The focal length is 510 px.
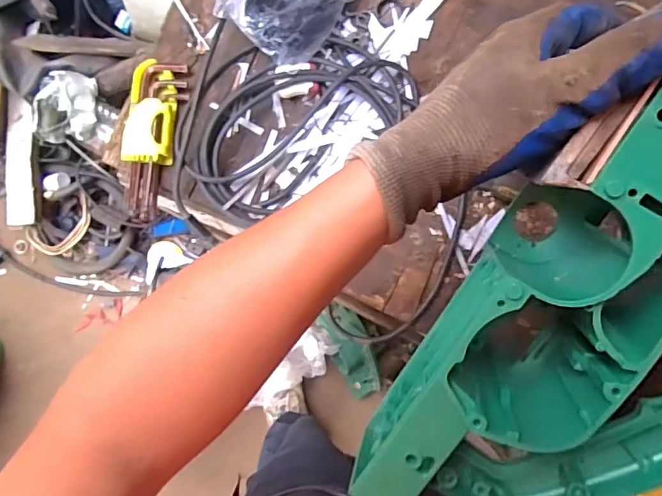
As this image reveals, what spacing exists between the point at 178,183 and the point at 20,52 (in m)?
0.945

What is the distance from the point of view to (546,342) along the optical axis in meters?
0.342

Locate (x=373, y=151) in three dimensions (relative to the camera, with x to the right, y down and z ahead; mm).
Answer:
(20, -48, 247)

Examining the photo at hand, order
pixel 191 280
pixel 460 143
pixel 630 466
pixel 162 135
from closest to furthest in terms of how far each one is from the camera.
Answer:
pixel 460 143 < pixel 191 280 < pixel 630 466 < pixel 162 135

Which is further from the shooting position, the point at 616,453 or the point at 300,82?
the point at 300,82

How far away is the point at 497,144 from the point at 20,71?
1307 mm

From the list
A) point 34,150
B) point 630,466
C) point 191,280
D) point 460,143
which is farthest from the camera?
point 34,150

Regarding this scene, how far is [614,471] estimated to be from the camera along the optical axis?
31.3 centimetres

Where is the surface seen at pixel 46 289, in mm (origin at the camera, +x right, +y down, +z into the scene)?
(-758, 107, 1329)

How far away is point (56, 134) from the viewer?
3.971 feet

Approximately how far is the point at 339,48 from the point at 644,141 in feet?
1.320

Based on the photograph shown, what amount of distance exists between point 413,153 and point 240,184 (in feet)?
1.109

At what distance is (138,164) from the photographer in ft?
1.756

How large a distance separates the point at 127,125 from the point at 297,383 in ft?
2.907

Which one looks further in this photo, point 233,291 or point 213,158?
point 213,158

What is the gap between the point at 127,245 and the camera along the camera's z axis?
1297 millimetres

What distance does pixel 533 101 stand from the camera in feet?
0.743

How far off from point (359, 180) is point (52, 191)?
121.1 centimetres

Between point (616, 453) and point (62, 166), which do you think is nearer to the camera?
point (616, 453)

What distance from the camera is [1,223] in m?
1.331

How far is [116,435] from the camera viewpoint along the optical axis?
0.249m

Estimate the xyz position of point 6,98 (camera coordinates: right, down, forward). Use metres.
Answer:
(-0.821, -0.381, 1.234)

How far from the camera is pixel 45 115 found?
1.173 m
